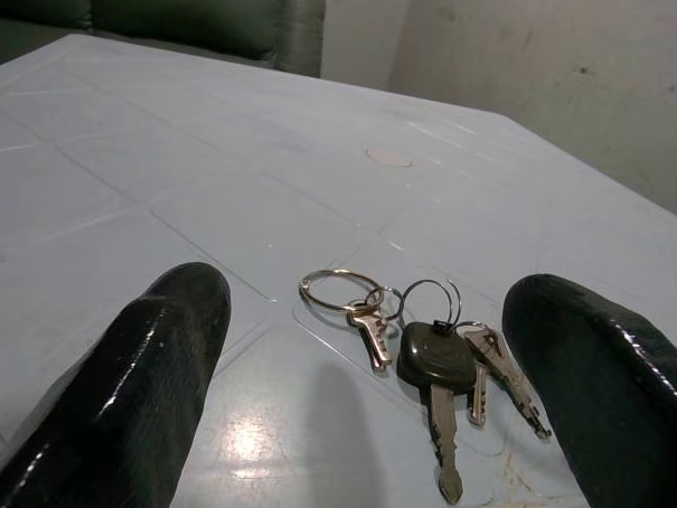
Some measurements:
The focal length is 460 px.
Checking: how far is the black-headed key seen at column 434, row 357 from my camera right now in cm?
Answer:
In camera coordinates, the black-headed key seen at column 434, row 357 has a depth of 19.6 cm.
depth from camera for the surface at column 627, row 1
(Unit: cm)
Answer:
The z-distance from the camera to the surface at column 627, row 1 is 86.9 cm.
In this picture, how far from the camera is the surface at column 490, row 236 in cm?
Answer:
In camera coordinates, the surface at column 490, row 236 has a depth of 34.5 cm.
